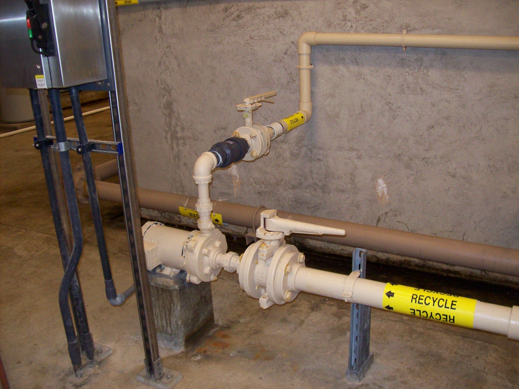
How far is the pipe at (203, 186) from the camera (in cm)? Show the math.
Edge pixels: (205, 151), (203, 231)
True size ≈ 30.8 cm
Size in pixels = sqrt((205 - 203)^2 + (231 - 151)^2) = 80 px
Focal length ≈ 540 px
Distance = focal length * true size / size in pixels = 540 * 30.8 / 80 = 207.9 cm
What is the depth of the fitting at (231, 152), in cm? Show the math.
Edge pixels: (216, 158), (247, 141)
True size ≈ 14.2 cm
Size in pixels = sqrt((247 - 216)^2 + (158 - 141)^2) = 35 px
Distance = focal length * true size / size in pixels = 540 * 14.2 / 35 = 219.1 cm
